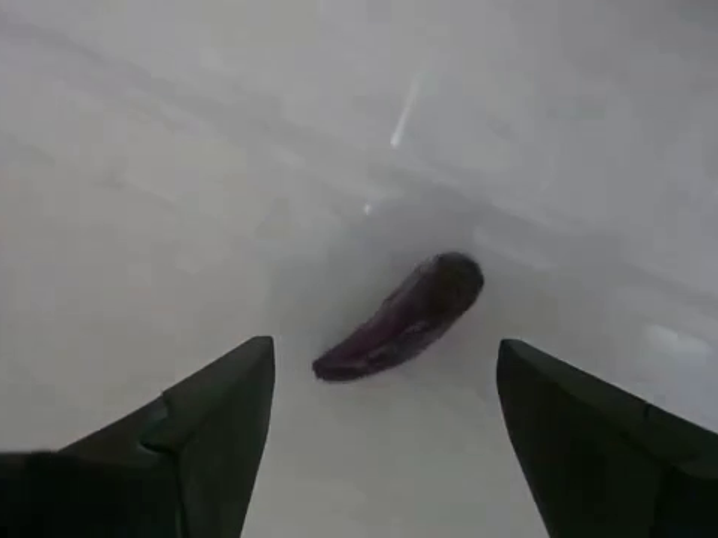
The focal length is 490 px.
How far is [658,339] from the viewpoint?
14.9cm

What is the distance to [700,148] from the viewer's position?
14.5cm

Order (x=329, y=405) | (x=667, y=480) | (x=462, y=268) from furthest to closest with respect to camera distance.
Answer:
(x=329, y=405), (x=462, y=268), (x=667, y=480)

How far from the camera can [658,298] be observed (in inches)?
5.85

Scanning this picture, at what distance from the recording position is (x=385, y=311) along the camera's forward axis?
149mm

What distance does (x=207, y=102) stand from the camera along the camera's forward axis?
0.16 meters

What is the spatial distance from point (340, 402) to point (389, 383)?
0.71 inches

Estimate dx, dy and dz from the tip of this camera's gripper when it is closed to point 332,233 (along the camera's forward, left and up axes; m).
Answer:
(0.050, 0.016, 0.031)

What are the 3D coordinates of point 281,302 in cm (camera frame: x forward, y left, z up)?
(16.3, 2.6, -1.1)

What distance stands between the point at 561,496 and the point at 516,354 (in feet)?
0.09

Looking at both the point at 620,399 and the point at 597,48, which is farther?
the point at 597,48

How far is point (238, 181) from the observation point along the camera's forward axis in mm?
162

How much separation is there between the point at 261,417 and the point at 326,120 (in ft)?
0.33

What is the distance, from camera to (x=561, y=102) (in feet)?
0.49

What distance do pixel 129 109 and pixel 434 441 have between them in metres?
0.15

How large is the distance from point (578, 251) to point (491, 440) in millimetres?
66

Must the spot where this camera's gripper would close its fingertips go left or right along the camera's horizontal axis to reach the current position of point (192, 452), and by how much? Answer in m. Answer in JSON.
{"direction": "left", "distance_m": 0.029}

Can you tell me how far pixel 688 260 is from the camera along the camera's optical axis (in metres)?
0.15

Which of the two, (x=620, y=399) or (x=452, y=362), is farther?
(x=452, y=362)

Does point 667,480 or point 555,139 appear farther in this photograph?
point 555,139

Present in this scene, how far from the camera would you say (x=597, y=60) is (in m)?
0.15

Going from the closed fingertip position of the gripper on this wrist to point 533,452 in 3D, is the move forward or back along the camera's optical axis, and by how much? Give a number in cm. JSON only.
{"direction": "back", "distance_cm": 1.9}

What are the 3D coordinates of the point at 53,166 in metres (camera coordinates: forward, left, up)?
(0.170, 0.110, 0.037)

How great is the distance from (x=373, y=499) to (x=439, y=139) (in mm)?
121

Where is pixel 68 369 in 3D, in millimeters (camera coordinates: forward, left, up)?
(173, 107, -37)

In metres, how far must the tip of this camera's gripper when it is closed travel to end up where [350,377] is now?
0.05

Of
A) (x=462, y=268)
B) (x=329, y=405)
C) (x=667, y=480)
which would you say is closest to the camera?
(x=667, y=480)
